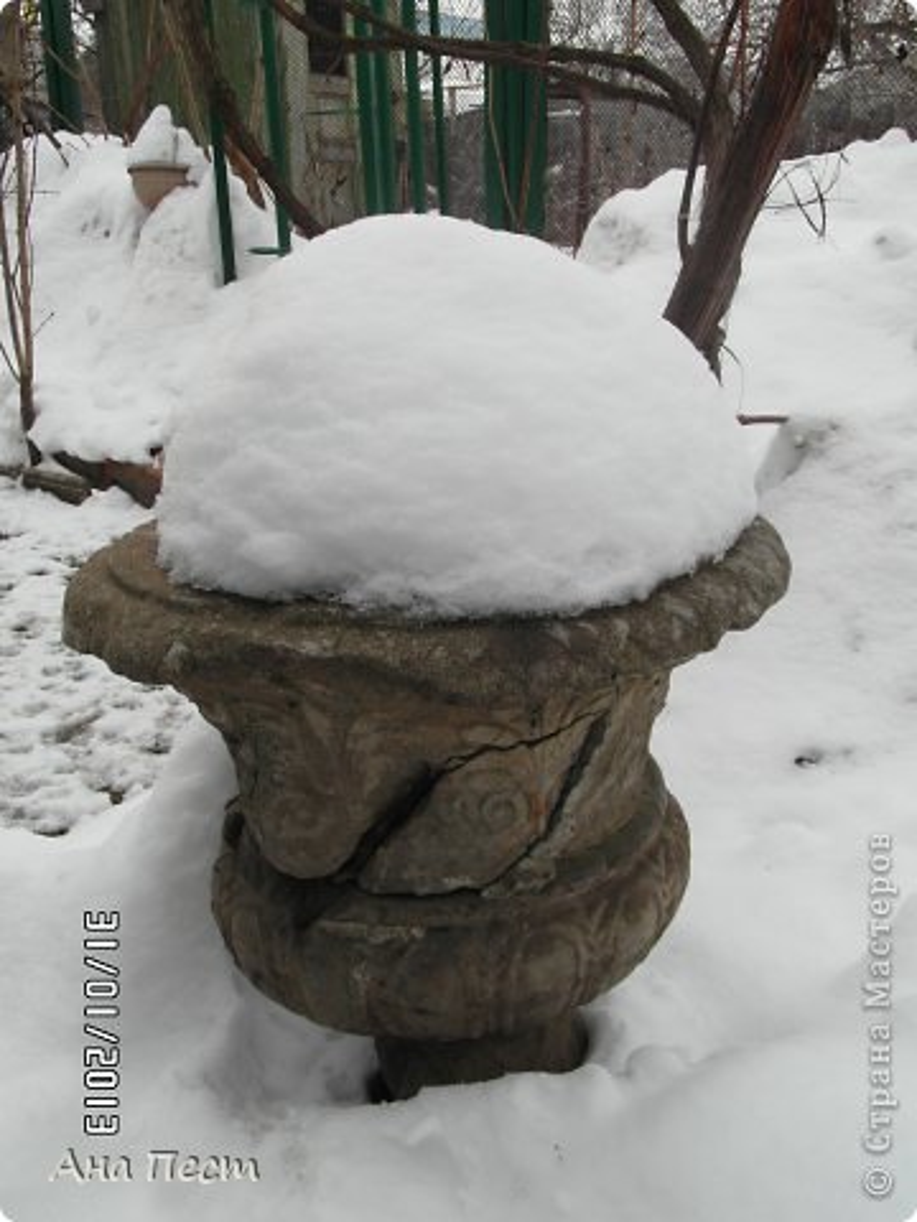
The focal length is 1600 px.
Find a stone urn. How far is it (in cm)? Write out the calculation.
Location: (431, 795)
Opposite edges: (64, 637), (686, 882)
Size in the image = √((686 - 64)² + (882 - 637)²) = 669 px
Physical size ≈ 45.7 cm
Depth = focal length · physical size / size in the image = 1600 · 45.7 / 669 = 109.3 cm
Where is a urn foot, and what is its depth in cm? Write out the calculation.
Location: (480, 1057)
Opposite edges: (383, 1070), (587, 1042)
Size in the image = √((587 - 383)² + (1070 - 1042)²) = 206 px
Physical size ≈ 15.8 cm
Depth = focal length · physical size / size in the image = 1600 · 15.8 / 206 = 122.7 cm
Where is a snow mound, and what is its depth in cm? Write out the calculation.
Location: (447, 431)
Opposite edges: (182, 426), (742, 446)
Size in the image = √((742 - 182)² + (446 - 426)²) = 560 px
Physical size ≈ 36.3 cm
Depth = focal length · physical size / size in the image = 1600 · 36.3 / 560 = 103.7 cm
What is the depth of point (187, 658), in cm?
100.2
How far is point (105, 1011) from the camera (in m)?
1.28
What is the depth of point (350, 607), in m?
1.00
